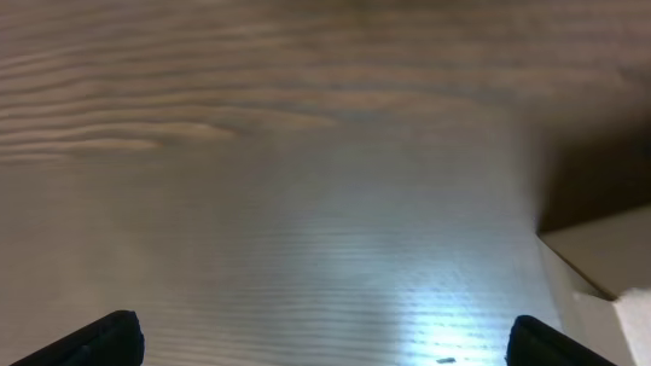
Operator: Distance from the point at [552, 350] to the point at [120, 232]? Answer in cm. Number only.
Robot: 30.6
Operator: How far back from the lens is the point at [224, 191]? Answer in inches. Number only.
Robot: 11.1
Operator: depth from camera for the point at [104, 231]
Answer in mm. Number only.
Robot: 305
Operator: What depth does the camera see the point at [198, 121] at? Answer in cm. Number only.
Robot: 27.8
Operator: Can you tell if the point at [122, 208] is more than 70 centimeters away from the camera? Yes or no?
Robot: no
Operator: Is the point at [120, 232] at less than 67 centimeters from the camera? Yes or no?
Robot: yes
